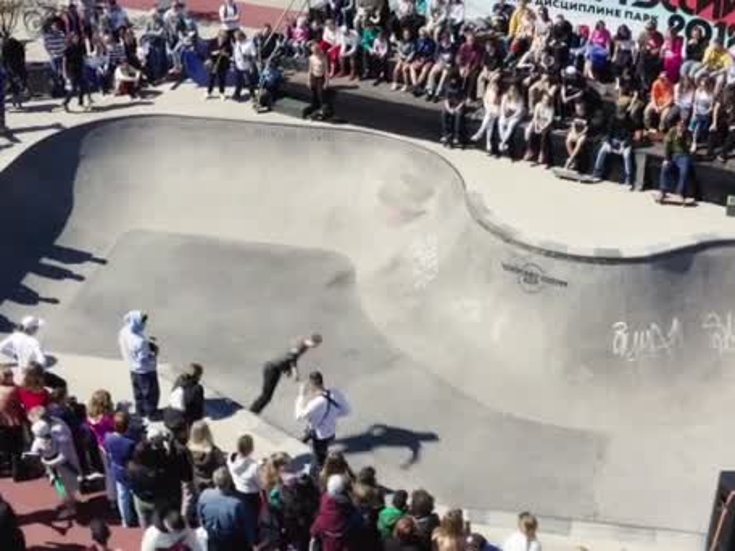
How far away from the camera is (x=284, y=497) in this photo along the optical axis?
415 inches

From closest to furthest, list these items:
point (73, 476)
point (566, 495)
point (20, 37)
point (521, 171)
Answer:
point (73, 476) → point (566, 495) → point (521, 171) → point (20, 37)

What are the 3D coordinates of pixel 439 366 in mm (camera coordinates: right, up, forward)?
(1050, -1333, 16735)

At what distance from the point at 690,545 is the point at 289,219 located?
1069cm

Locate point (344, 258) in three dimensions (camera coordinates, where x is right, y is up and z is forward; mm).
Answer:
(-398, 289, 19525)

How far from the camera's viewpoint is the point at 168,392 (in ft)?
45.4

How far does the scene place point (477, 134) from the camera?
66.2ft

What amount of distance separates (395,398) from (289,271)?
4043 mm

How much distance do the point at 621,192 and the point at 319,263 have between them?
5.16 meters

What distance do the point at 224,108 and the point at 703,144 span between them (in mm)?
9016

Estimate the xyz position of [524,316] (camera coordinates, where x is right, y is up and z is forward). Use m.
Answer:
(2.30, -0.60, 16.70)

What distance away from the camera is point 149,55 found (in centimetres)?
2333

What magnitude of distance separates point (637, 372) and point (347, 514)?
720 cm

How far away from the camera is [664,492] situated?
14.3m

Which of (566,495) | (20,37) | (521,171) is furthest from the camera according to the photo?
(20,37)

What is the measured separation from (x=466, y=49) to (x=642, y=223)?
16.2ft

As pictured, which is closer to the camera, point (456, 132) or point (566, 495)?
point (566, 495)

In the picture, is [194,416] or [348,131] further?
[348,131]

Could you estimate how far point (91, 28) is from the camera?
23.4 metres

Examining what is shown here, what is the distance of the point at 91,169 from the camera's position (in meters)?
21.2

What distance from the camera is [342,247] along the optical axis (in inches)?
777

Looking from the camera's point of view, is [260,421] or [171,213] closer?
[260,421]

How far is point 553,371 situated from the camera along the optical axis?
16208 millimetres
